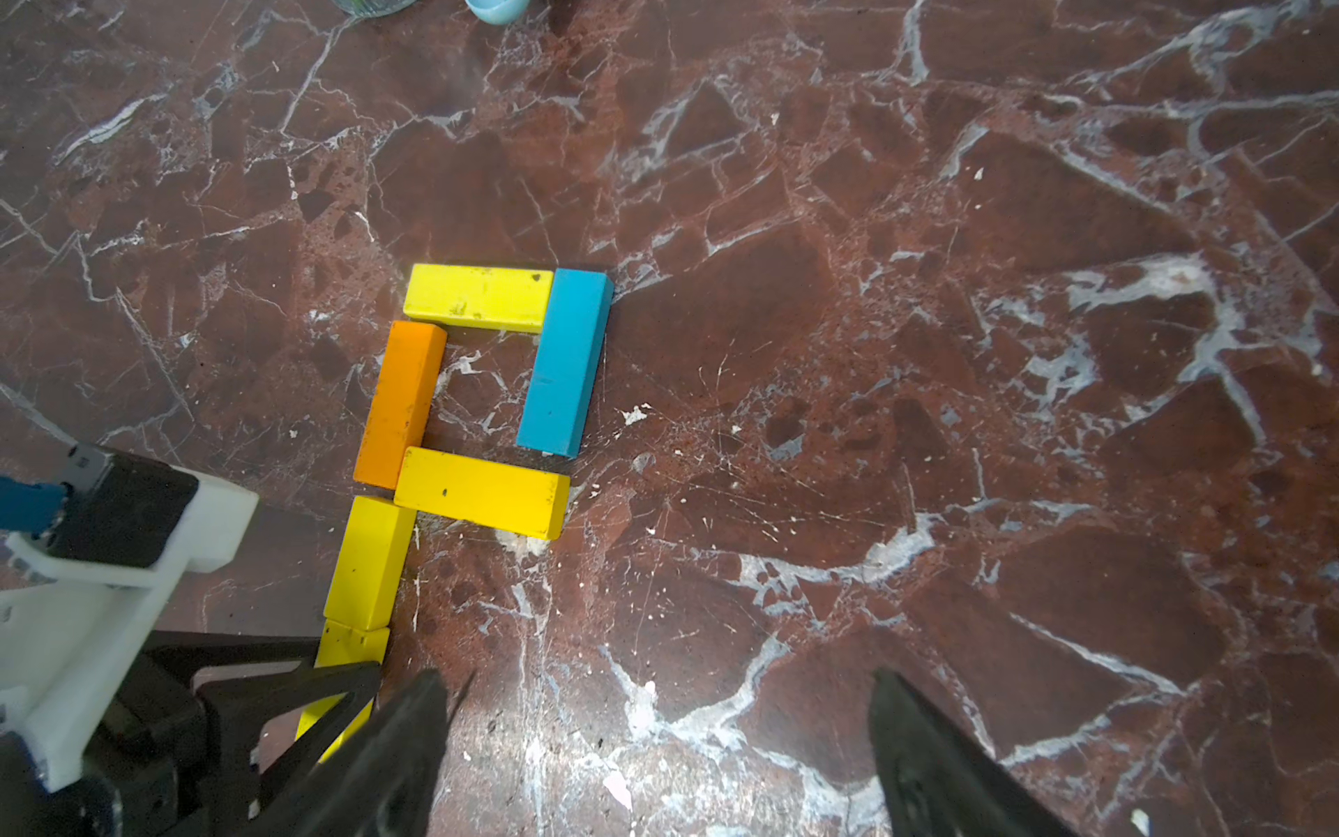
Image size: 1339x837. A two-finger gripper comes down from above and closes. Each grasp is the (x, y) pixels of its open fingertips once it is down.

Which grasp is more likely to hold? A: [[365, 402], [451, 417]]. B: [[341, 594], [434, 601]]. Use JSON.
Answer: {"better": "A", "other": "off_balance"}

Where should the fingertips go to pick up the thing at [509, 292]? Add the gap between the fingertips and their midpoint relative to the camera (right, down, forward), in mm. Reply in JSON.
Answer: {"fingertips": [[432, 561], [479, 413]], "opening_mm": 77, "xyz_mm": [-106, 33, 255]}

